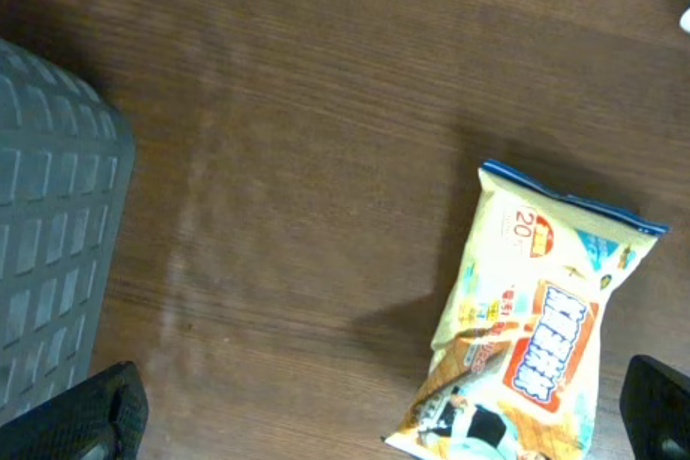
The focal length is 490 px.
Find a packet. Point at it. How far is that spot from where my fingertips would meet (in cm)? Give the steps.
Where the fingertips would meet: at (383, 385), depth ≈ 9.5 cm
Packet: at (497, 421), depth ≈ 31.2 cm
Ahead = object depth − fingertip depth = 31.2 − 9.5 = 21.7 cm
Right of the fingertips ≈ 7.2 cm
Down from the fingertips ≈ 10.0 cm
Distance = √(ahead² + right² + down²) = √(21.7² + 7.2² + 10.0²) = 25.0 cm
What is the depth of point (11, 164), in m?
0.212
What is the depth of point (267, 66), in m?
0.347
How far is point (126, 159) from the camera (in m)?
0.340
